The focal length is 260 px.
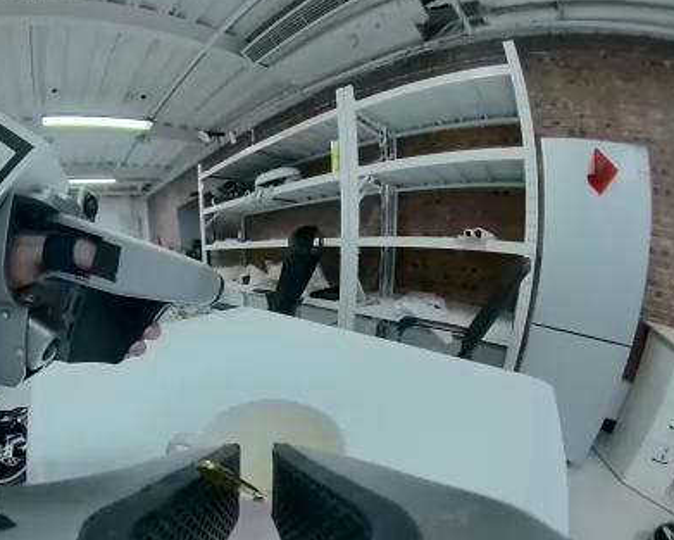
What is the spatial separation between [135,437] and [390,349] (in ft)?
1.512

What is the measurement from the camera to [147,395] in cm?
27.4

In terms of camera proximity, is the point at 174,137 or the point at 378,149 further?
the point at 174,137

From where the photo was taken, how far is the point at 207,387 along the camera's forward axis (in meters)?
0.324

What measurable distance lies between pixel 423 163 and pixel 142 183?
587.9 centimetres

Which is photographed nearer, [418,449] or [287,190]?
[418,449]

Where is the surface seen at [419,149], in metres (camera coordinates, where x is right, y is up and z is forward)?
(0.648, 0.910, 2.004)

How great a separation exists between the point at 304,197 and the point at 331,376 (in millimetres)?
2269

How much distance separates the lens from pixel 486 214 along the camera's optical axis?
178.8 cm

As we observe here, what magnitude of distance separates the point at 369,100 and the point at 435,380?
1.640 meters

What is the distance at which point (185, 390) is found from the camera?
305 millimetres

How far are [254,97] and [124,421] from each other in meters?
3.710

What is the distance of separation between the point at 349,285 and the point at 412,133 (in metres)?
1.277

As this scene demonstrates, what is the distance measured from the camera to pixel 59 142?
2369 millimetres

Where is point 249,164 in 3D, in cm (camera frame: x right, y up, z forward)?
(-83.1, 109.2, 250.5)

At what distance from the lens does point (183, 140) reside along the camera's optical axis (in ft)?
11.056

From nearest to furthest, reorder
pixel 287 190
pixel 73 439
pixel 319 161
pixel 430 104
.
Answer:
pixel 73 439 → pixel 430 104 → pixel 287 190 → pixel 319 161

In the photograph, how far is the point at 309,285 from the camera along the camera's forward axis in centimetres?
196.5

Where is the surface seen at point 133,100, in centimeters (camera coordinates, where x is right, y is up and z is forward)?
(-220.8, 218.0, 229.9)

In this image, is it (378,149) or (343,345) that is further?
(378,149)

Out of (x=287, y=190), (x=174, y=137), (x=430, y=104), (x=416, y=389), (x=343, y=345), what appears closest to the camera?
(x=416, y=389)

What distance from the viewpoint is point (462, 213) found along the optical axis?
6.170 ft

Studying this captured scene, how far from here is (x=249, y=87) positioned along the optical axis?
2.724 m
